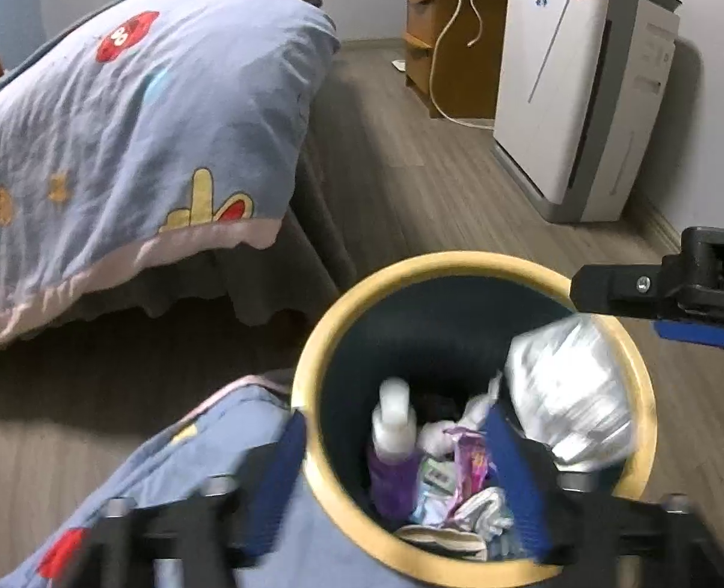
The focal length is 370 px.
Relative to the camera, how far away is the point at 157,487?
0.21 metres

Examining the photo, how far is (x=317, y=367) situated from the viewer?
0.25 metres

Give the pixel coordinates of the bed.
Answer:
[98, 122]

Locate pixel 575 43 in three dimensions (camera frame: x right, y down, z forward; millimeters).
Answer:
(380, -485, 492)

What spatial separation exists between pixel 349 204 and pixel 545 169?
1.507 feet

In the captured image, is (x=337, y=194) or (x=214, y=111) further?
(x=337, y=194)

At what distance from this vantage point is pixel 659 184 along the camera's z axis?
0.65 meters

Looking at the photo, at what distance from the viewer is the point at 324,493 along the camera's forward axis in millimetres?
188

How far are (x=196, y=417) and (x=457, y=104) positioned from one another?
1.26m

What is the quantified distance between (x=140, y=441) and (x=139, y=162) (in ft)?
1.47

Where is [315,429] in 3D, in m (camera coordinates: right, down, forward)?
(-0.030, 0.083, 0.217)

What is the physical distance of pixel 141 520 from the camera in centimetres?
6.2

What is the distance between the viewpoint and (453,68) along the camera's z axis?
104.5 cm

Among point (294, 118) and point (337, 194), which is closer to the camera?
point (294, 118)

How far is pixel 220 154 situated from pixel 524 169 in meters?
0.81

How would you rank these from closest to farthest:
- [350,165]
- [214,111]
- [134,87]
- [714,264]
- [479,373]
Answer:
[714,264] → [214,111] → [134,87] → [479,373] → [350,165]

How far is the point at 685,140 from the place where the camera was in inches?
20.59

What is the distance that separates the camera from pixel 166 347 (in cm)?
59.5
